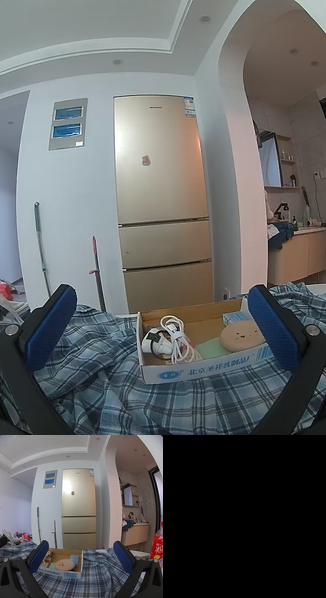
sensor-to-point at [140, 522] distance (meters): 1.42
deeper object, the round beige disc at [65, 564] vs the white table at [138, 553]: white table
estimated 3D distance, the white table at [138, 553] to the shallow cardboard box at [68, 573] (meters): 0.44
which nearer the shallow cardboard box at [68, 573] vs the point at [37, 526]: shallow cardboard box at [68, 573]
depth order the small blue packet at [74, 558] vs the point at [49, 510] - farther: point at [49, 510]
farther from lens, the point at [46, 512] or the point at [137, 532]: point at [46, 512]
